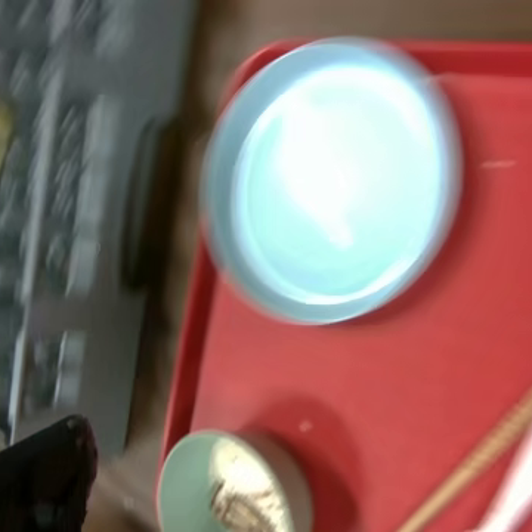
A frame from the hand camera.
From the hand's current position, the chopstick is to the right.
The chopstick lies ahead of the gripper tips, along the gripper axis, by 139 mm.
